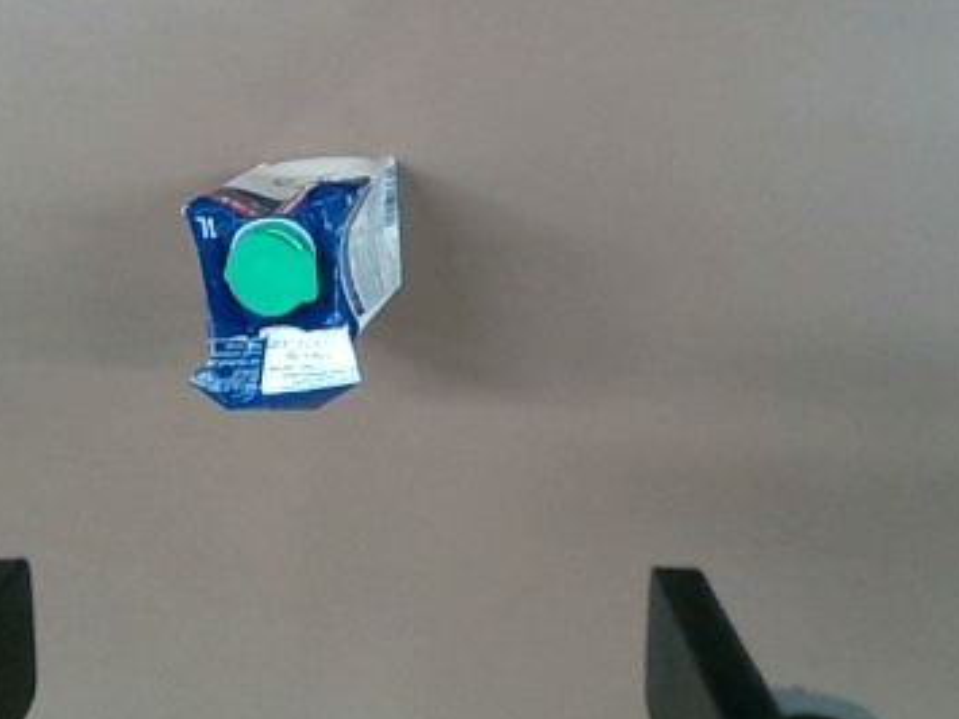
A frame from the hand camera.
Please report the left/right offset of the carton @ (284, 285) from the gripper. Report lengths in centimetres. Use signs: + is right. -3.4
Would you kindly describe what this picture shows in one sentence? A blue and white carton with a green cap stands on a plain greyish-brown surface, with dark gripper fingers visible at the bottom edge of the view.
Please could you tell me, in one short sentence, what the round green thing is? It is a screw cap.
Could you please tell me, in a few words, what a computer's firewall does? Filters network traffic
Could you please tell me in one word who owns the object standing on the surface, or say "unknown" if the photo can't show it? Unknown
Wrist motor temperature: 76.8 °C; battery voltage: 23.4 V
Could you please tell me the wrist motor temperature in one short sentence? The wrist motor temperature is 76.8 °C.
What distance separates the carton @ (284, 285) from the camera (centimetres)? 36.6
